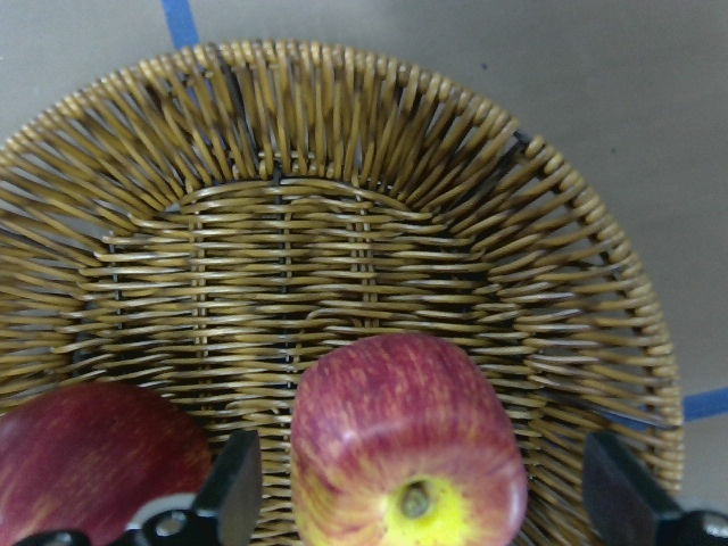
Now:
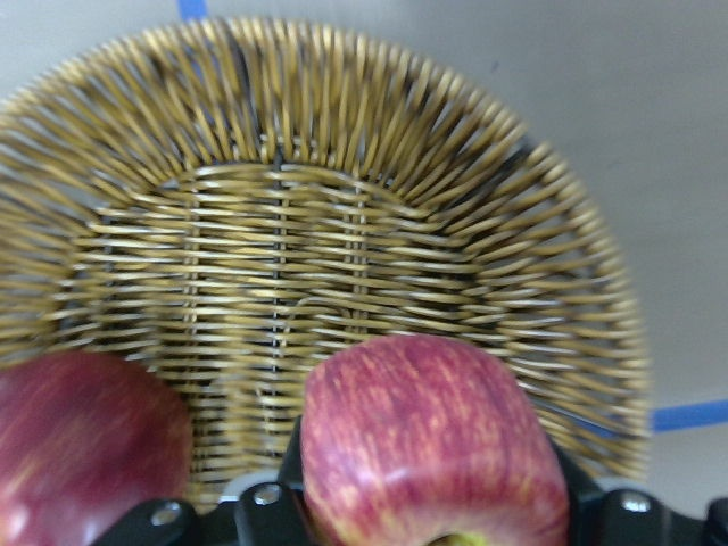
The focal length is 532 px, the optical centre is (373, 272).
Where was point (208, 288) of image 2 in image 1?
[217, 308]
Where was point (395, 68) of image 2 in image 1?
[384, 77]
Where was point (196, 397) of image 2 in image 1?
[212, 421]
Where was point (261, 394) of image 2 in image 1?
[278, 412]
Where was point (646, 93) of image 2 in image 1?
[641, 76]
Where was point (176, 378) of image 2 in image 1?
[192, 402]
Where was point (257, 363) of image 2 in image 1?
[272, 381]
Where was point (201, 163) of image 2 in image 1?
[202, 184]
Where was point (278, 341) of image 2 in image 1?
[291, 357]
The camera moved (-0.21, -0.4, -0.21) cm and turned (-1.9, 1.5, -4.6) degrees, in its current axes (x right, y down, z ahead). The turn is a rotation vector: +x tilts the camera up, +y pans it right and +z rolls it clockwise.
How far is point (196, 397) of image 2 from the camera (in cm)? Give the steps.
Same point in image 1: (212, 421)
Lens distortion: small
Corrected for the turn = (212, 421) rotated by (1.9, -1.5, 4.6) degrees = (187, 389)
Disparity in x = 187 - 196 = -9 px, too small to triangulate
Estimated depth ≈ 21.7 cm
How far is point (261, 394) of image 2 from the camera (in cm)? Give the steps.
Same point in image 1: (278, 412)
Lens distortion: small
Corrected for the turn = (278, 412) rotated by (1.9, -1.5, 4.6) degrees = (254, 385)
Disparity in y = 385 - 394 = -9 px, too small to triangulate
Estimated depth ≈ 21.8 cm
